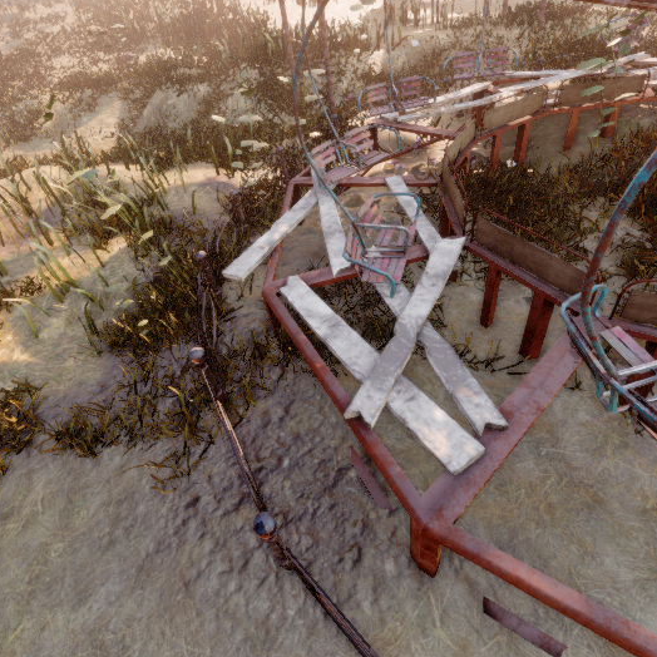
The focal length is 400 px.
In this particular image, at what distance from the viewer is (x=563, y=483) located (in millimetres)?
4130

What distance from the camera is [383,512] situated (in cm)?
388

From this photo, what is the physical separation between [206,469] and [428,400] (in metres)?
2.49

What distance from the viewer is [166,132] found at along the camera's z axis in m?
13.9

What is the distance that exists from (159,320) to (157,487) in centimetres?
241

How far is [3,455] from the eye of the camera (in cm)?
475

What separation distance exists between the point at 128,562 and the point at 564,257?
640 centimetres

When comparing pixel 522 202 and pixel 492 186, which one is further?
pixel 492 186

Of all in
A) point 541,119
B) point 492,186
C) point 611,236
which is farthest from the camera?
point 541,119

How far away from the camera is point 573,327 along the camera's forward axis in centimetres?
268

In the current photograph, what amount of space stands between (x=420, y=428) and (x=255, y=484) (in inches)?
63.8

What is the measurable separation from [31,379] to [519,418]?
627cm

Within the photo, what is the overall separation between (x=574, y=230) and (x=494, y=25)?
12522 mm

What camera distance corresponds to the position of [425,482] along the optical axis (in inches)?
167

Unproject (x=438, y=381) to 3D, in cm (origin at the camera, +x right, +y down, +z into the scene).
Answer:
(138, 66, 518)

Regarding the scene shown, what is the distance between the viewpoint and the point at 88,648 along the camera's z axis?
333 cm

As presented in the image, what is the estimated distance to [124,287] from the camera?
727 cm

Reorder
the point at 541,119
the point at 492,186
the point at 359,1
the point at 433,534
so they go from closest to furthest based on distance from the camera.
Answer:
the point at 433,534 < the point at 492,186 < the point at 541,119 < the point at 359,1

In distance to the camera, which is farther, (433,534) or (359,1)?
(359,1)

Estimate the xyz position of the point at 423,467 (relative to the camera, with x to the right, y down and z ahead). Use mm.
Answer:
(996, 1461, 4395)

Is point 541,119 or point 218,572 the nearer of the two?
point 218,572

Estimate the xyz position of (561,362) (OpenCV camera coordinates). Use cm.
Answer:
(205, 29, 365)

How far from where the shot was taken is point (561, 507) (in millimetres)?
3921
